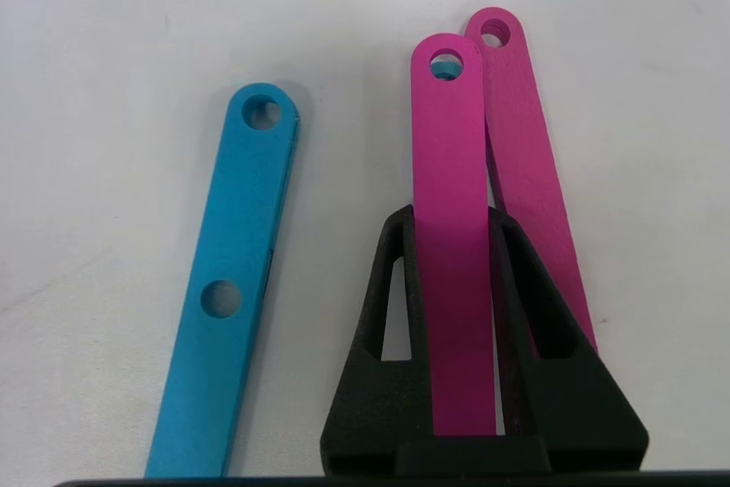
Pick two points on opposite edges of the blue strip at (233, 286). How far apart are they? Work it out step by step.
Physical size ~ 1.9 cm
Edges: (190, 277), (263, 293)
Size in the image = sqrt((263 - 190)**2 + (293 - 277)**2) = 75 px
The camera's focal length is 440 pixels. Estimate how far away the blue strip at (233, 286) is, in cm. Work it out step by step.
Distance from the camera = focal length * physical size / size in the image = 440 * 1.9 / 75 = 11.1 cm
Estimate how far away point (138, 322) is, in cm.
11.6
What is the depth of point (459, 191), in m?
0.11
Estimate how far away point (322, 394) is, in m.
0.12
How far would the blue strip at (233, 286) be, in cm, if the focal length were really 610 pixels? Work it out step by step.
Distance from the camera = focal length * physical size / size in the image = 610 * 1.9 / 75 = 15.5 cm
